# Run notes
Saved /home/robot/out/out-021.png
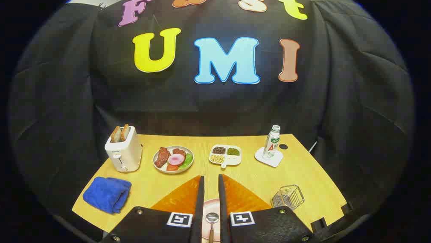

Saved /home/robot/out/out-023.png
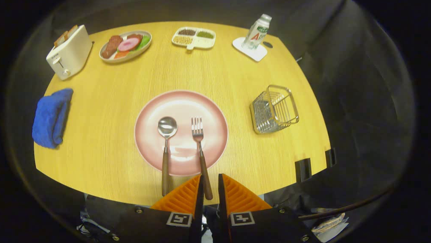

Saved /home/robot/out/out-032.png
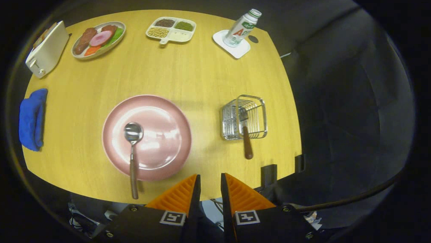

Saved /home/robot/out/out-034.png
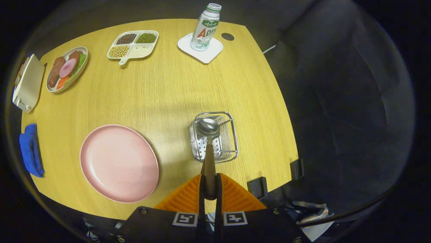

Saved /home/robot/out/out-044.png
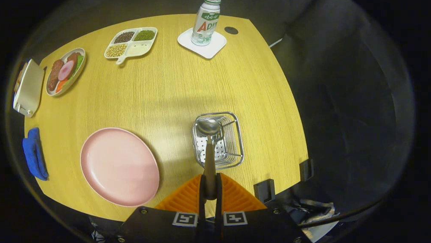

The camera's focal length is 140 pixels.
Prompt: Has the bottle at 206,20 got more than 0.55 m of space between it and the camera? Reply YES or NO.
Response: NO

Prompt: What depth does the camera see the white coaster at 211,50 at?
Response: 0.374 m

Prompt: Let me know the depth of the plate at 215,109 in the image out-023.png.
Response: 0.321 m

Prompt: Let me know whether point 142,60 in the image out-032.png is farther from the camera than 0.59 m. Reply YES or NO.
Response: NO

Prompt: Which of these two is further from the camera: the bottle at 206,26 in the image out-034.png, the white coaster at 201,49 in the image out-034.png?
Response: The white coaster

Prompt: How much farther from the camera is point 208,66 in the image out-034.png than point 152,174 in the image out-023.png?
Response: 0.156 m

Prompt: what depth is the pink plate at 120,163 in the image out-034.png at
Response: 0.245 m

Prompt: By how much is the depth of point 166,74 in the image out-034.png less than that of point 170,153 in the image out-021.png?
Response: 0.256 m

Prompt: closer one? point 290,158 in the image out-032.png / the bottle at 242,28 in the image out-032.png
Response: The bottle at 242,28 in the image out-032.png

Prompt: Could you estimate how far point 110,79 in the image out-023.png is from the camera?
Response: 0.294 m

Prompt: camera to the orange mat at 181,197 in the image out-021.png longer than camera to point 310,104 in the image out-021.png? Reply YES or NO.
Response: NO

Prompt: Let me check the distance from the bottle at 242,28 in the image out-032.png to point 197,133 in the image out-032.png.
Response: 0.398 m

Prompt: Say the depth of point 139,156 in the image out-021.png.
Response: 0.551 m

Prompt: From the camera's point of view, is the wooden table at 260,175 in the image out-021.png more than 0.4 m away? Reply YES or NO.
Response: YES

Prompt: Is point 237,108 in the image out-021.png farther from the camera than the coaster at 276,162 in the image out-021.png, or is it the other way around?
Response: Point 237,108 in the image out-021.png

